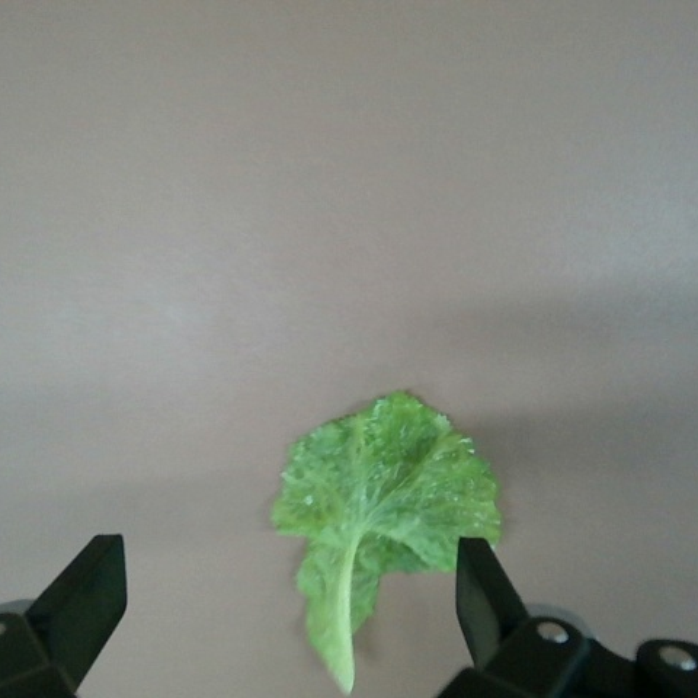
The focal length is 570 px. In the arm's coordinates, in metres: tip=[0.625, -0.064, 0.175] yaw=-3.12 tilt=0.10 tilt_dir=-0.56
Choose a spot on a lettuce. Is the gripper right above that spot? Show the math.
Lettuce: pixel (384, 486)
Going straight down, the gripper lands at: (333, 450)
Gap right in the image ≈ 0.030 m
Gap up in the image ≈ -0.020 m
Image right, in the arm's axes = (cos(yaw), sin(yaw)) = (cos(-3.12), sin(-3.12)) = (-1.000, -0.022)
Image up, in the arm's axes = (-sin(yaw), cos(yaw)) = (0.022, -1.000)
Move = gap right × image right + gap up × image up = 0.030 × (-1.000, -0.022) + (-0.020) × (0.022, -1.000) = (-0.030, 0.019) m
New position = tip + move = (0.625, -0.064) + (-0.030, 0.019) = (0.595, -0.045) m
Length of the move = √((-0.030)² + 0.019²) = 0.036 m
Lined up (within 0.02 m)? 0.036 ≥ 0.02, so no
